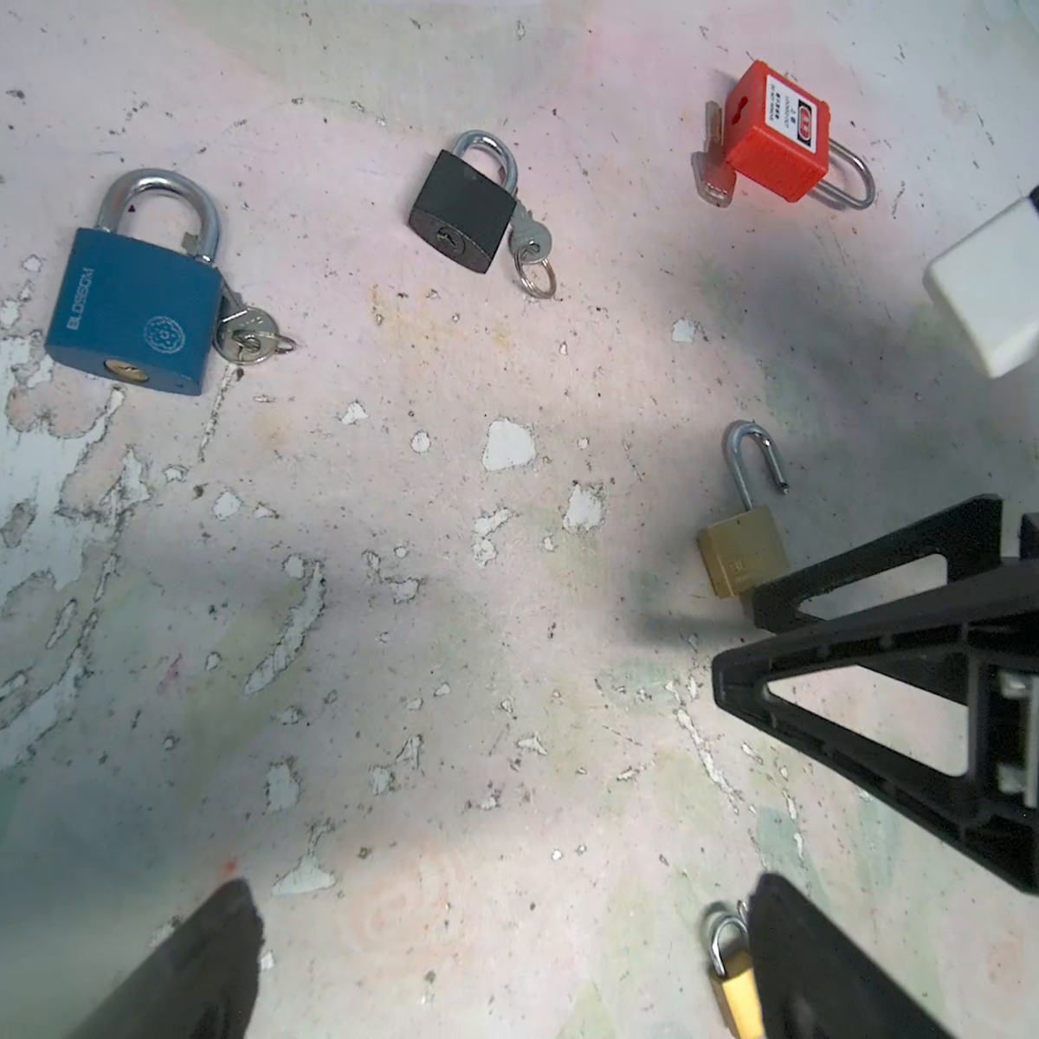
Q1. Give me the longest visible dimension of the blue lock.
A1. 6.7 cm

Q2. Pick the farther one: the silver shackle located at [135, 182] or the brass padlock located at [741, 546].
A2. The brass padlock

